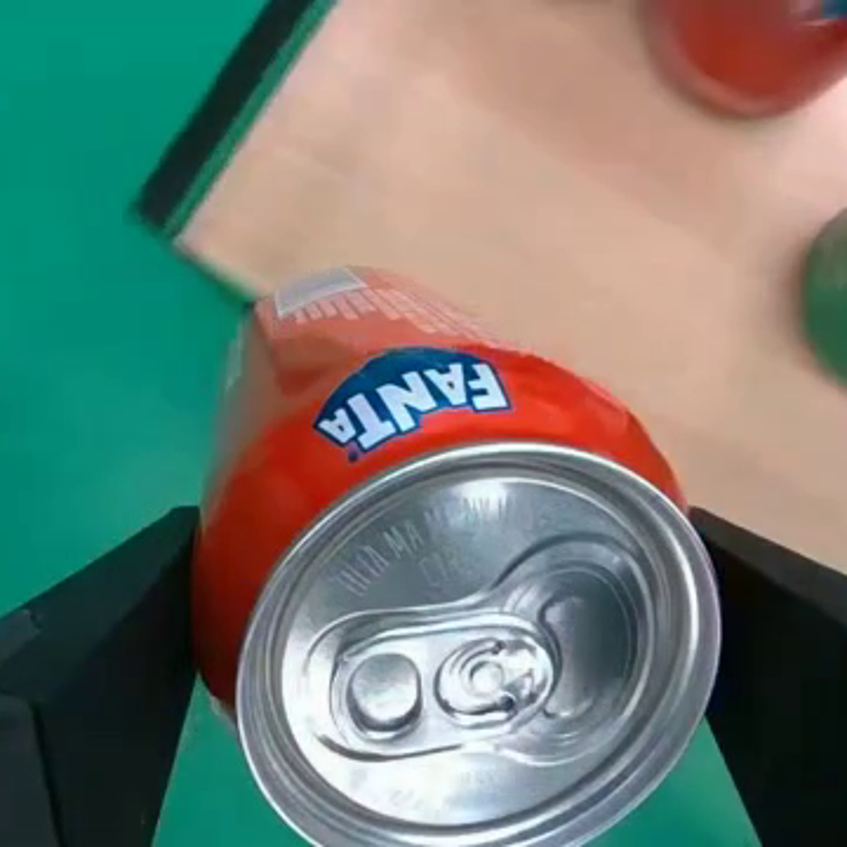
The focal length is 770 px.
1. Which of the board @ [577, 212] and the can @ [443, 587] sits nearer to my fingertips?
My pick is the can.
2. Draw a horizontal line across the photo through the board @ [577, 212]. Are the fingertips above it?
No.
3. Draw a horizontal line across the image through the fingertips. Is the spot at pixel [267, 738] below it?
Yes.
